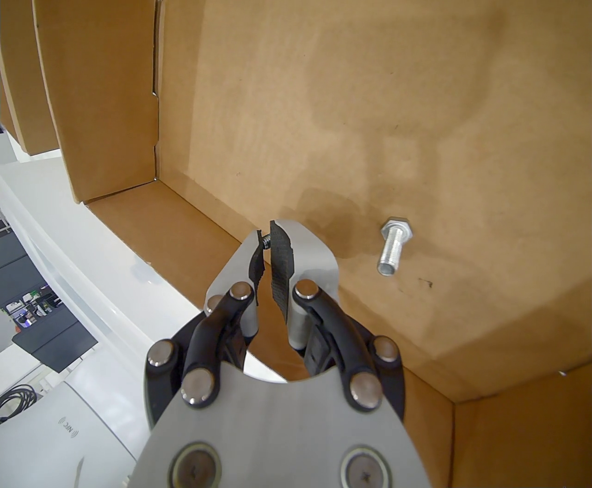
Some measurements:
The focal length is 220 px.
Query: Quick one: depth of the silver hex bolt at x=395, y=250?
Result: I'd estimate 9.5 cm.
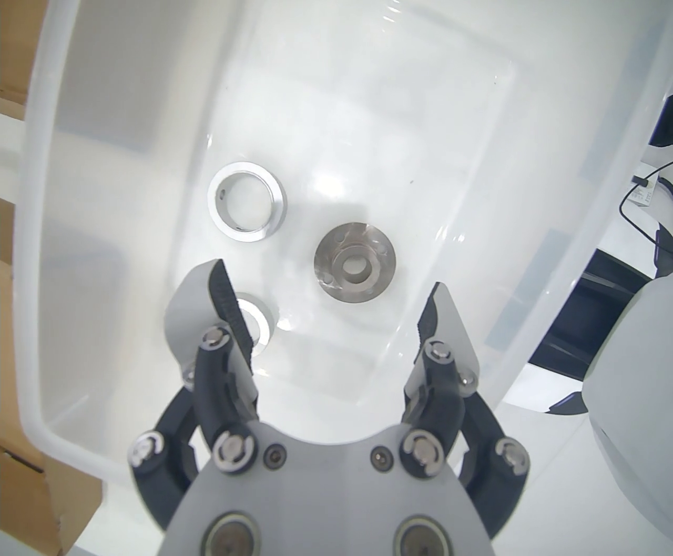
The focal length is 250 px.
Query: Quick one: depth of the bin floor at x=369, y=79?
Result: I'd estimate 15.1 cm.
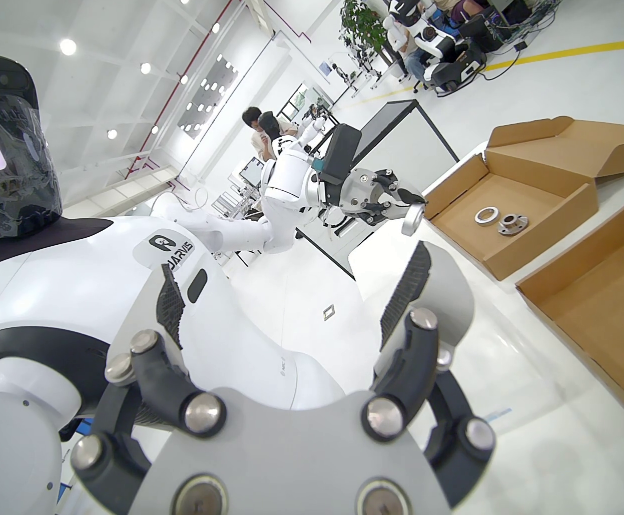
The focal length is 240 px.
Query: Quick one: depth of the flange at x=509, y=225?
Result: I'd estimate 50.9 cm.
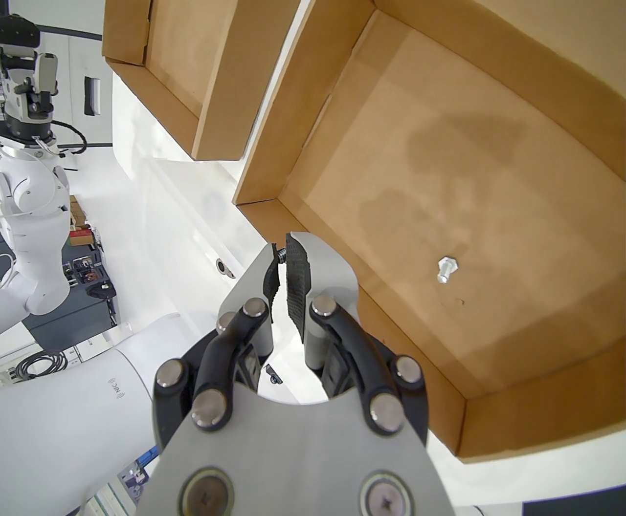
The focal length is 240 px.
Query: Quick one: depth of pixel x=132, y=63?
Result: I'd estimate 38.7 cm.
